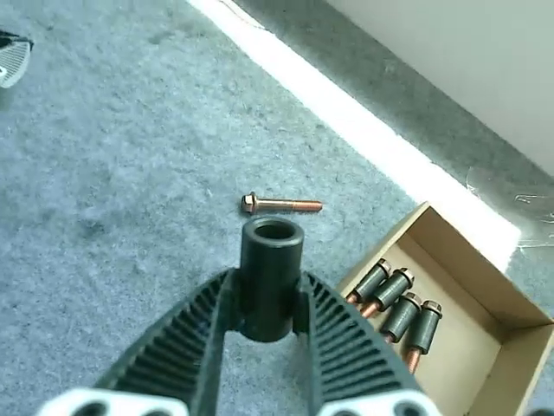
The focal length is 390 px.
Q: Roughly how far is the cardboard box at pixel (x=486, y=294) from the point at (x=261, y=113) in the actual scene?
A: That's roughly 275 millimetres.
Q: How far apart are the point at (x=470, y=368) and the sleeve at pixel (x=272, y=269) in real space, point to point?
A: ~303 millimetres
Q: in the picture how much farther away the grey carpet at pixel (x=130, y=174) is than the sleeve at pixel (x=272, y=269)
A: 213 millimetres behind.
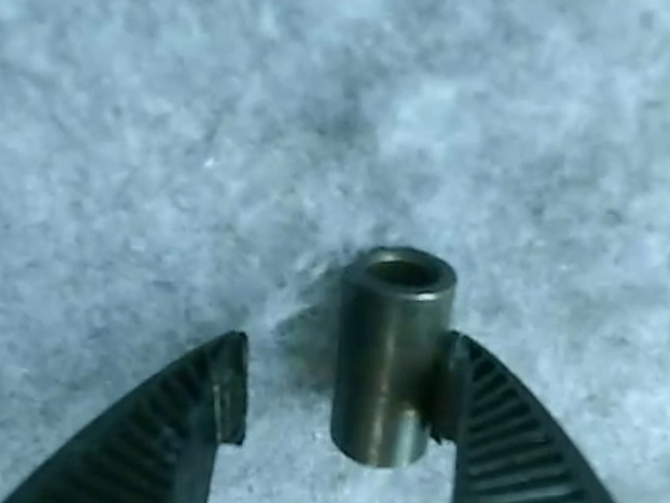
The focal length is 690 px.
Q: Roughly how far is the point at (x=581, y=401) from the desk at pixel (x=22, y=88) in the actual scene?
A: That's roughly 111 millimetres.
Q: How far apart are the point at (x=541, y=169) and the point at (x=509, y=17) in real space, point to point?
A: ~25 millimetres
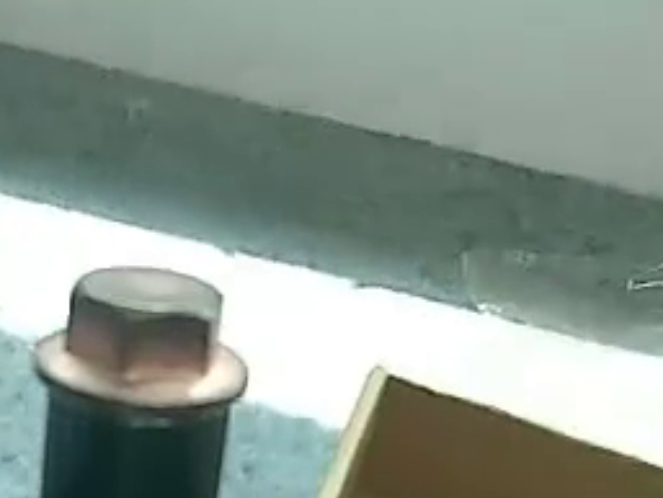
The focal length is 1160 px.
Q: Roughly how far is the point at (x=592, y=24) from the point at (x=132, y=238) in the actual scene?
A: That's roughly 204 millimetres.
Q: How far apart are the point at (x=535, y=225) and the point at (x=457, y=269) in real space, point to point?
A: ~51 millimetres
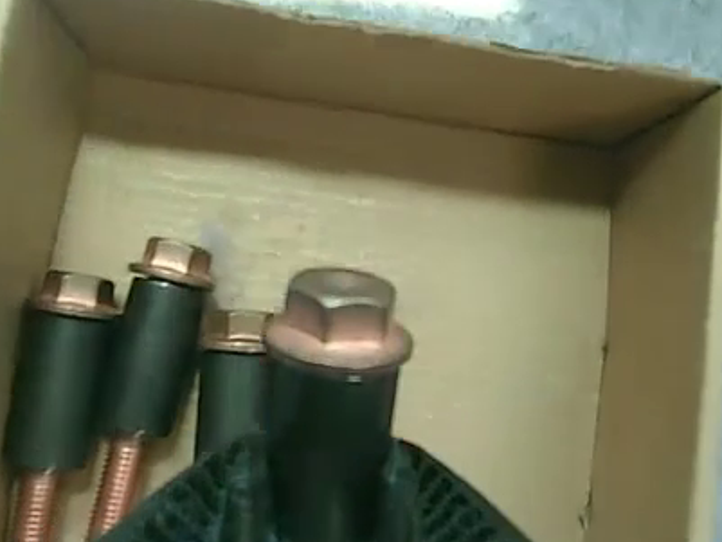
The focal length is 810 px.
Q: Roughly how far is the black sleeve at pixel (x=332, y=416) from the open cardboard box at pixel (x=665, y=344) in the actual scene?
A: That's roughly 99 millimetres.
Q: How far apart are the point at (x=40, y=424) and the point at (x=586, y=33) in real space, point to point?
A: ~170 millimetres
